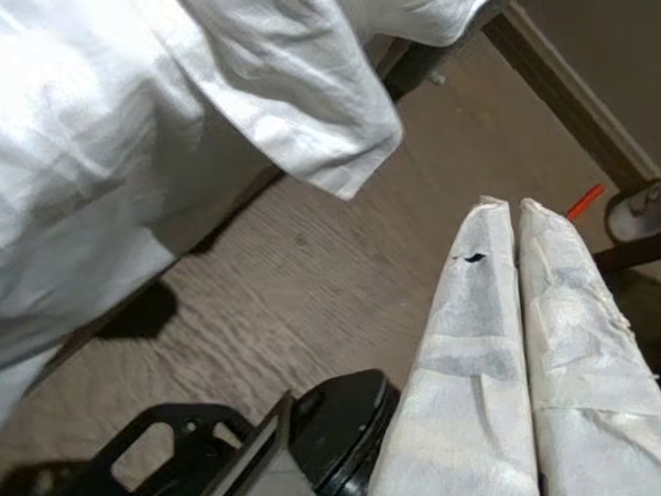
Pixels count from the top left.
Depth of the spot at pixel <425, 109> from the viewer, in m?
around 0.962 m
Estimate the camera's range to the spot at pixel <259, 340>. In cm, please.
around 82.5 cm
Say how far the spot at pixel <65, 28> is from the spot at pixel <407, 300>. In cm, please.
around 66.6 cm
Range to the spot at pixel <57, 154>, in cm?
around 27.0 cm
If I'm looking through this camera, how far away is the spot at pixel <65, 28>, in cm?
around 26.5 cm
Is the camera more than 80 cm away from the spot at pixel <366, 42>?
no
